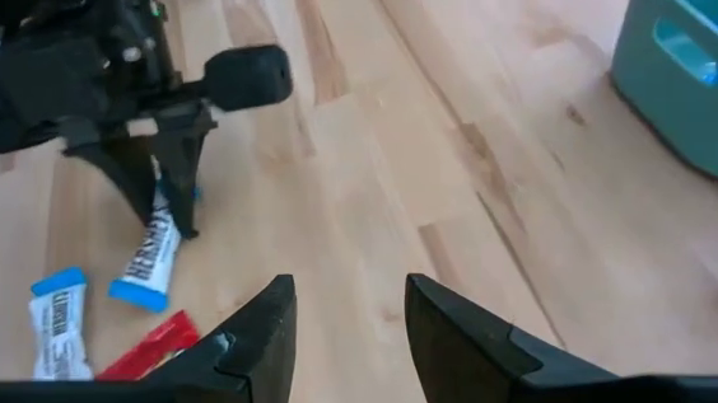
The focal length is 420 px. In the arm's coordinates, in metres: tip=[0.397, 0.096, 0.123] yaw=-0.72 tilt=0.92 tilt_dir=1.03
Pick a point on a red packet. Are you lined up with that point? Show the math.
Red packet: pixel (175, 336)
Going straight down, the gripper lands at: (399, 386)
Gap right in the image ≈ -0.129 m
Gap up in the image ≈ 0.032 m
Image right, in the arm's axes = (cos(yaw), sin(yaw)) = (cos(-0.72), sin(-0.72)) = (0.752, -0.659)
Image up, in the arm's axes = (-sin(yaw), cos(yaw)) = (0.659, 0.752)
Move = gap right * image right + gap up * image up = -0.129 * (0.752, -0.659) + 0.032 * (0.659, 0.752) = (-0.076, 0.109) m
Target = tip + move = (0.397, 0.096) + (-0.076, 0.109) = (0.321, 0.205) m
Distance to move = sqrt((-0.076)^2 + 0.109^2) = 0.133 m
Lined up (within 0.02 m)? 0.133 >= 0.02, so no
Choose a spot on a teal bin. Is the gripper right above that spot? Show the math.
Teal bin: pixel (672, 52)
Going straight down, the gripper lands at: (399, 386)
Gap right in the image ≈ 0.162 m
Gap up in the image ≈ 0.153 m
Image right, in the arm's axes = (cos(yaw), sin(yaw)) = (cos(-0.72), sin(-0.72)) = (0.752, -0.659)
Image up, in the arm's axes = (-sin(yaw), cos(yaw)) = (0.659, 0.752)
Move = gap right * image right + gap up * image up = 0.162 * (0.752, -0.659) + 0.153 * (0.659, 0.752) = (0.223, 0.008) m
Target = tip + move = (0.397, 0.096) + (0.223, 0.008) = (0.620, 0.104) m
Distance to move = sqrt(0.223^2 + 0.008^2) = 0.223 m
Lined up (within 0.02 m)? 0.223 >= 0.02, so no
